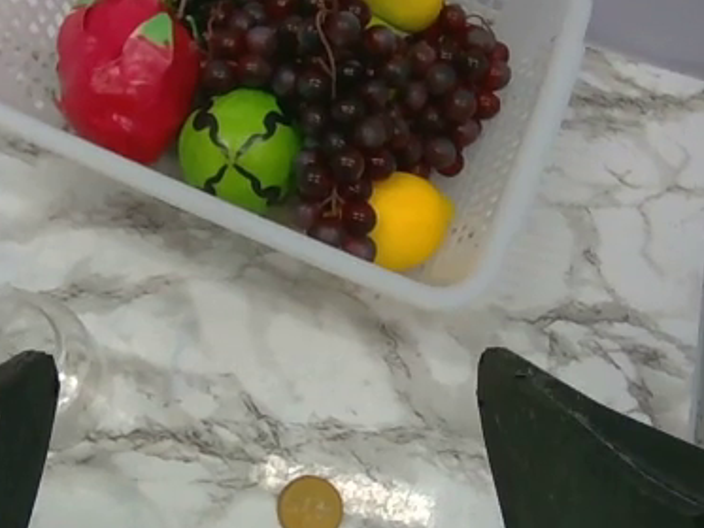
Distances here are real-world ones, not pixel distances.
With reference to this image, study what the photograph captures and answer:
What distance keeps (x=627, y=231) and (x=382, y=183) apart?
21.2 cm

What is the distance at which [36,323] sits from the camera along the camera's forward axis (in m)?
0.469

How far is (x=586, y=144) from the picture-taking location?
0.578 meters

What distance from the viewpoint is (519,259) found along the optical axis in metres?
0.537

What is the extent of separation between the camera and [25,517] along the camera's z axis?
0.420 feet

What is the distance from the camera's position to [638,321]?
537mm

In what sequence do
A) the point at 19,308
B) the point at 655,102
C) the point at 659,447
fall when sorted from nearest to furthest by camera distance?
the point at 659,447, the point at 19,308, the point at 655,102

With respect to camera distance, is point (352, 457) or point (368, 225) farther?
point (352, 457)

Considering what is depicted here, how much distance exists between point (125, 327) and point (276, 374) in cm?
10.4

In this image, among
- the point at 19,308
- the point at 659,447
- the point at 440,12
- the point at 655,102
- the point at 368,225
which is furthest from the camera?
the point at 655,102

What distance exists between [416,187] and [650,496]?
1.277 feet

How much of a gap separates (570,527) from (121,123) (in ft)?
1.297

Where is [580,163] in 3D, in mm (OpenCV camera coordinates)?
(171, -76, 571)

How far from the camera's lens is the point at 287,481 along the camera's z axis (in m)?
0.463

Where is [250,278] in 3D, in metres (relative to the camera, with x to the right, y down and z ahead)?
(-0.070, 0.010, 0.502)

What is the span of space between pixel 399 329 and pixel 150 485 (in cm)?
19.1

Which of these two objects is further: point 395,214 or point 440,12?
point 440,12

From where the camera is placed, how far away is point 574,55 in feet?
1.553

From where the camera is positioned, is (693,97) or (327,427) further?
(693,97)

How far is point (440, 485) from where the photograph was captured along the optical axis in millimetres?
478

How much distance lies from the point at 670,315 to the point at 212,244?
1.076 ft

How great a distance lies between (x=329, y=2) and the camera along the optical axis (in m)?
0.451

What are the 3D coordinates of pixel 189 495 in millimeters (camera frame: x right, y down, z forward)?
(-101, 143, 452)
